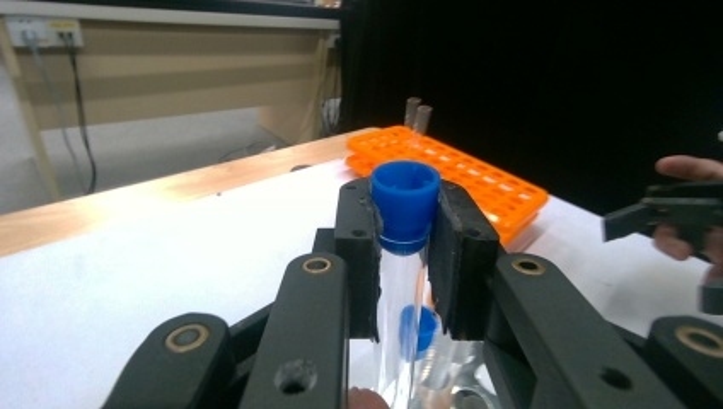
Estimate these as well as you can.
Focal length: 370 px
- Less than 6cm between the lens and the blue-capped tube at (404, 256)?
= no
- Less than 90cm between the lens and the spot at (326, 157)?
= yes
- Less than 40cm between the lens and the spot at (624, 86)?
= no
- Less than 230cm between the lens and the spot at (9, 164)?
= yes
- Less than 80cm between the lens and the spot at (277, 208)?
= yes
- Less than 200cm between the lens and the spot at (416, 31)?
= yes
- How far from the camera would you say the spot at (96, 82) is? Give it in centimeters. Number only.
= 127.8
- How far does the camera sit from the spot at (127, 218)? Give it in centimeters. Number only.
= 39.7
